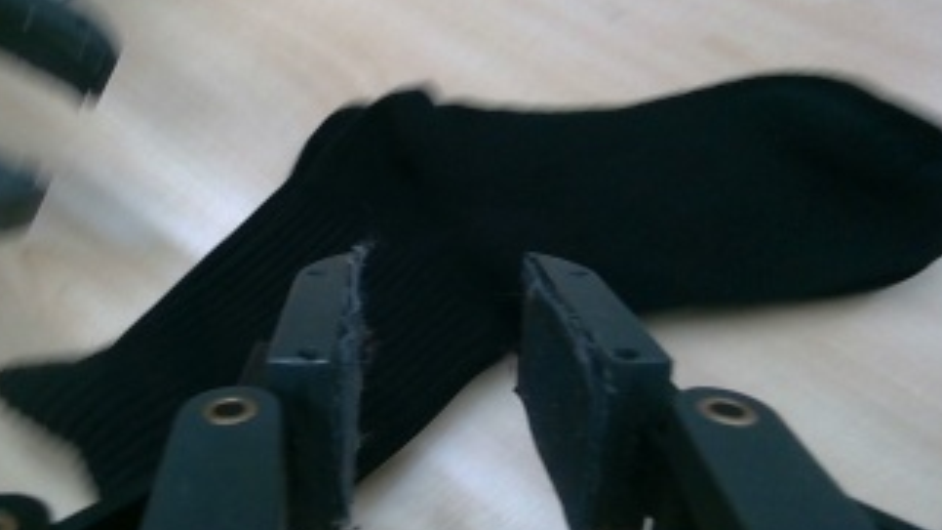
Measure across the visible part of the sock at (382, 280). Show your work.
Actual size ≈ 27.2 cm
Opposite edges: (21, 412), (882, 100)
Size in pixels = √((882 − 21)² + (412 − 100)²) = 916 px
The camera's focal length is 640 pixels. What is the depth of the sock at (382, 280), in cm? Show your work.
Depth = focal length × actual size / size in pixels = 640 × 27.2 / 916 = 19.0 cm
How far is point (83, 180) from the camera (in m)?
0.206
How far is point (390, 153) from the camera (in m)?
0.198
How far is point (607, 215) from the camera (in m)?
0.190
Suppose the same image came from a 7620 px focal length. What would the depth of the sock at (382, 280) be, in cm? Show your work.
Depth = focal length × actual size / size in pixels = 7620 × 27.2 / 916 = 226.3 cm
